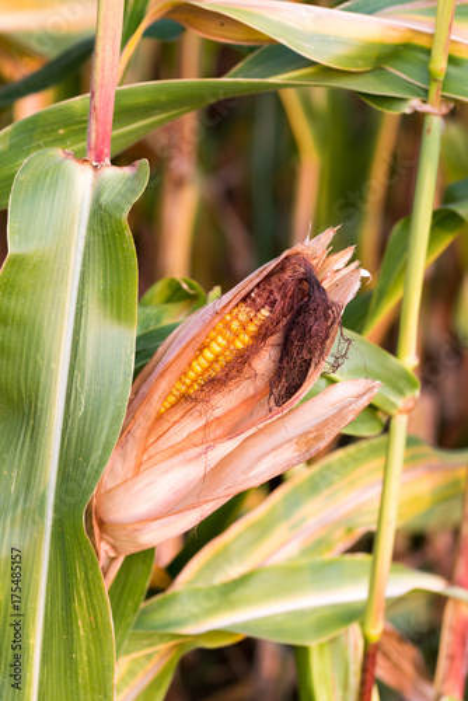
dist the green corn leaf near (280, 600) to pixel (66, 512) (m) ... 0.195
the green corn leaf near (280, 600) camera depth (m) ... 0.583
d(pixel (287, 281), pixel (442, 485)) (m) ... 0.287
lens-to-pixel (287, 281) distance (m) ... 0.448
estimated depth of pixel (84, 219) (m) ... 0.444
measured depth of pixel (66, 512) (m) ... 0.432
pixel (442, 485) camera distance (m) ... 0.681
